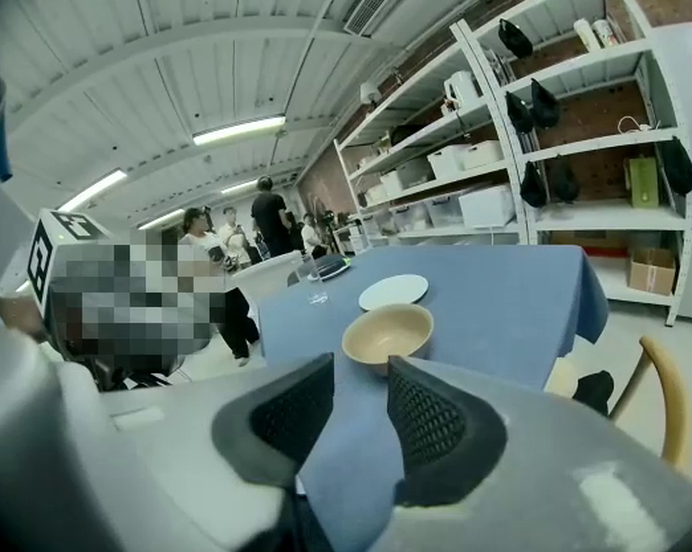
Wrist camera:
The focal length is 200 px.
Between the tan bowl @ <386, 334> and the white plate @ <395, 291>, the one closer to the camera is the tan bowl.
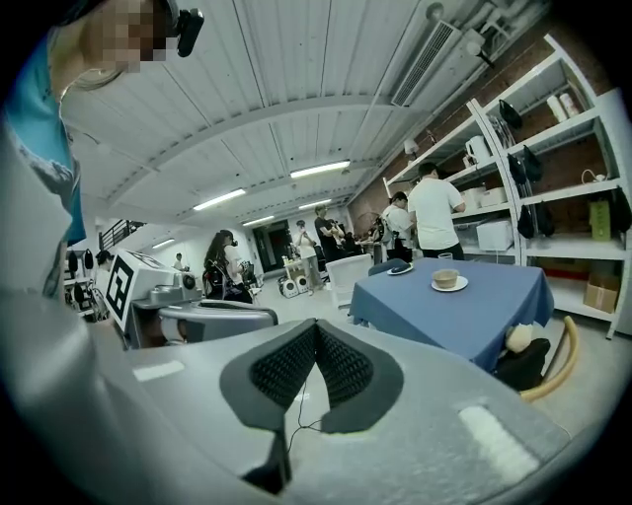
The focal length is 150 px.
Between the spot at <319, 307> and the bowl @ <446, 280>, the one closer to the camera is the bowl @ <446, 280>.
